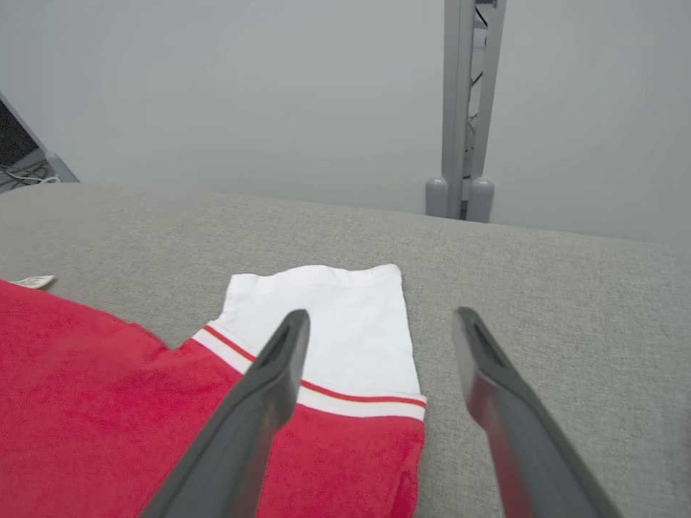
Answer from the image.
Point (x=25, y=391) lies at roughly 9.8 in from the camera.
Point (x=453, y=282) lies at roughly 10.5 in from the camera.
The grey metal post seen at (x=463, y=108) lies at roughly 18.5 in from the camera.
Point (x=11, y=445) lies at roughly 8.8 in from the camera.
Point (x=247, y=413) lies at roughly 2.8 in from the camera.
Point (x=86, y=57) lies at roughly 24.9 in from the camera.
